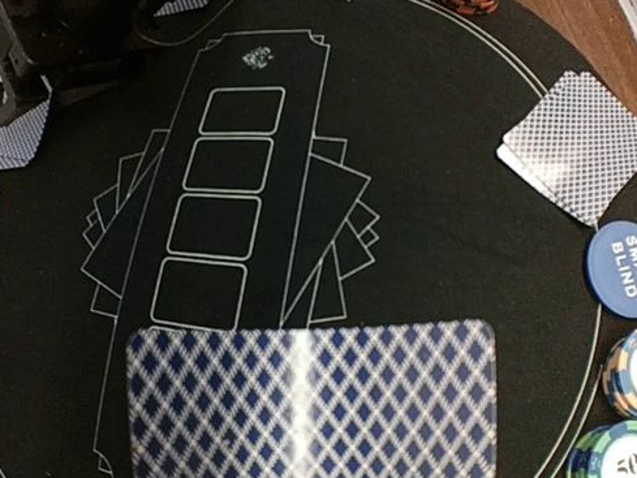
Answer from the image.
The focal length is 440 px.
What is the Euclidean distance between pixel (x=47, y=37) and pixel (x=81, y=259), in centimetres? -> About 12.1 cm apart.
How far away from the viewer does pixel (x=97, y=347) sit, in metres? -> 0.200 m.
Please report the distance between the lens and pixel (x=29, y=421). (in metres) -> 0.190 m.
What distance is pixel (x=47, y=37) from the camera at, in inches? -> Approximately 6.6 in.
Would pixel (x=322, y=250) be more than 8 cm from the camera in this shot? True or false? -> true
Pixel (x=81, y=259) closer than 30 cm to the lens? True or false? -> true
